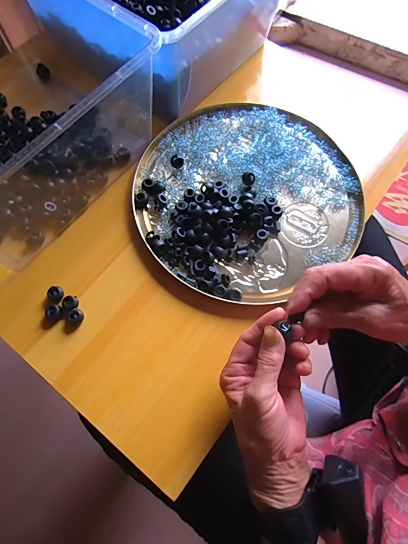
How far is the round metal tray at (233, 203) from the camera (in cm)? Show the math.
Endpoints: (132, 203), (364, 203)
Actual span ~ 30.5 cm
Span in the image = 364 - 132 = 232 px
Focal length ~ 310 px
Depth = focal length * actual span / span in the image = 310 * 30.5 / 232 = 40.8 cm
